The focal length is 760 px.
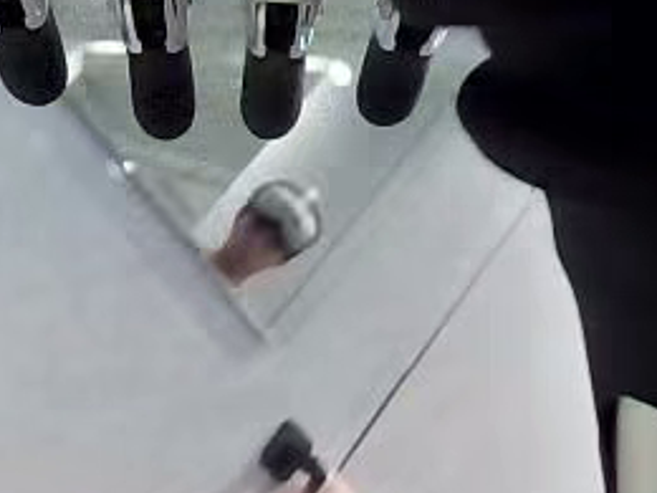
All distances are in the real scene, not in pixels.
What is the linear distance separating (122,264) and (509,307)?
0.61m

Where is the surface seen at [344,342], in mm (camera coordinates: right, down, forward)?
(20, 122, 976)

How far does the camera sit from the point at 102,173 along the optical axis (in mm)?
718

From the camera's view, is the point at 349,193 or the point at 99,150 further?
the point at 349,193

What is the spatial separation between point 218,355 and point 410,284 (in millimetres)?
307

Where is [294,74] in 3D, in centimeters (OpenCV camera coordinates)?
(-0.9, -4.3, 19.1)

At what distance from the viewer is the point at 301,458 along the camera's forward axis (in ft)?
3.22

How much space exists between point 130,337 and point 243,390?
174mm

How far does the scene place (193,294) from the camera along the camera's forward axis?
813mm

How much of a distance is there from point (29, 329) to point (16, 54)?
1.947 ft

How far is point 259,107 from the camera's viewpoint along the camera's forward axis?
8.20 inches

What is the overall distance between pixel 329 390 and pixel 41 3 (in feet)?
2.83

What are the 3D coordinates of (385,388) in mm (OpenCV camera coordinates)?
(78, 196, 1068)

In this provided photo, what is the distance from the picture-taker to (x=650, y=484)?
0.301 feet

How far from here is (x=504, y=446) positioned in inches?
46.53

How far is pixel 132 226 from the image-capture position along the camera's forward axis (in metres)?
0.75

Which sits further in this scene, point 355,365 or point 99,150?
point 355,365

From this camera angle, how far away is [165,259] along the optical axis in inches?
30.72

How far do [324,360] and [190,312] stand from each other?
216 millimetres

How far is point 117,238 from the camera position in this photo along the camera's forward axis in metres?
0.74
